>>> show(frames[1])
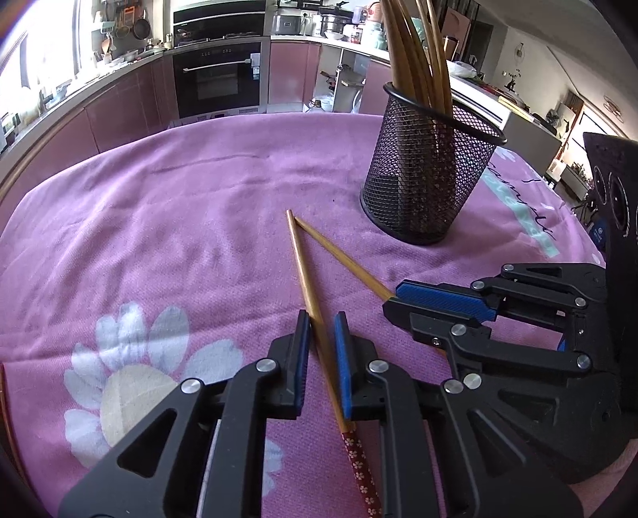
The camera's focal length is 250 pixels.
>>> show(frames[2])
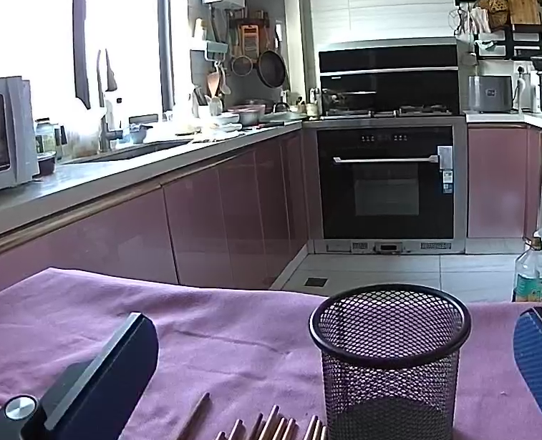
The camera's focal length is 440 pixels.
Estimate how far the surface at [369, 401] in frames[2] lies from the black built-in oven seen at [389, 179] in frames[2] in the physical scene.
86.9 in.
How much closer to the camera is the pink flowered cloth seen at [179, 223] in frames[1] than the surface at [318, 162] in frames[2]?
88.4 in.
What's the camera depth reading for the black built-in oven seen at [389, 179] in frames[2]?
90.9 in.
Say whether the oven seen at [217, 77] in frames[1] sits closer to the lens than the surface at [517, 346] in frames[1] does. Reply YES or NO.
NO.
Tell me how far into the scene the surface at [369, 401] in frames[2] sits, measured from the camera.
8.1 in.
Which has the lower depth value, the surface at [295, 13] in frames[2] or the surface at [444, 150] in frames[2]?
The surface at [444, 150] in frames[2].
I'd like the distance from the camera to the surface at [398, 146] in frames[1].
5.2 in.
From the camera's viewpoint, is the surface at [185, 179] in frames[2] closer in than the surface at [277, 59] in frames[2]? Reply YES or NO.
YES.
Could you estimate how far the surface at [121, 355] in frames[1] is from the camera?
3.7 in.
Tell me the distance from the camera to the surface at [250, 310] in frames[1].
4.9 in.
